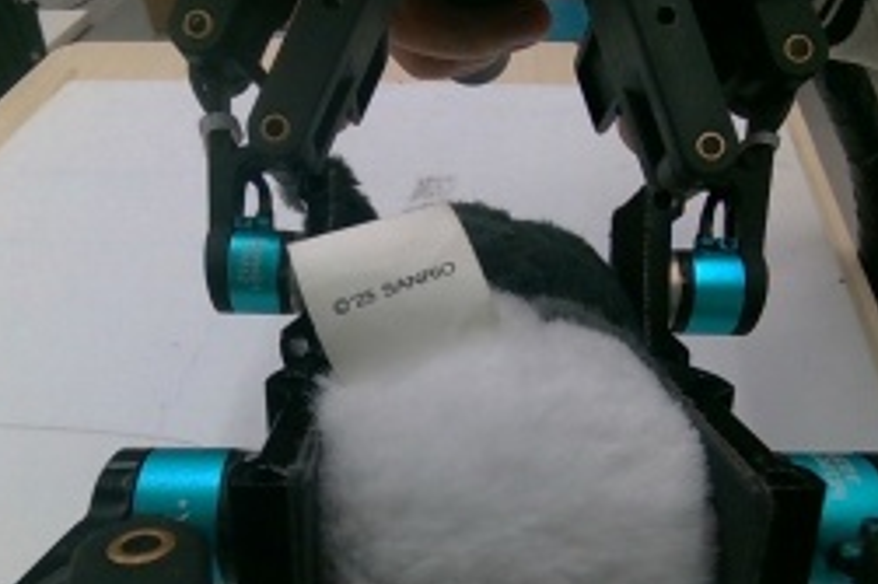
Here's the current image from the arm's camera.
the white sewn-in label @ (393, 285) grasp width: 20 mm
the white sewn-in label @ (393, 285) observed depth: 90 mm
